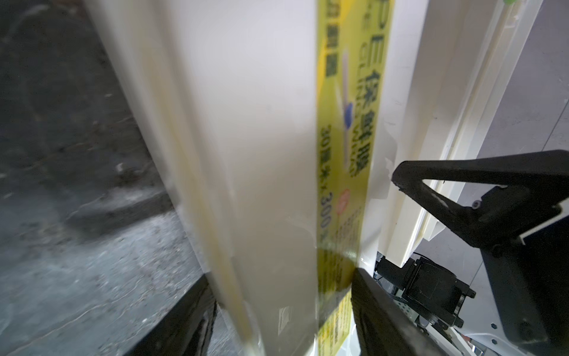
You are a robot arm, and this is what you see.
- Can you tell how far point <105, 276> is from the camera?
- 10 cm
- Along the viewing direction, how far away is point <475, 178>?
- 11 cm
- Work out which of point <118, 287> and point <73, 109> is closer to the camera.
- point <73, 109>
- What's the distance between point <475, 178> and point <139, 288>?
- 20 cm
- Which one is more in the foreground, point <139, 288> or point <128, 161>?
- point <128, 161>
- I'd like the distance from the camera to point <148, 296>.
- 12 cm
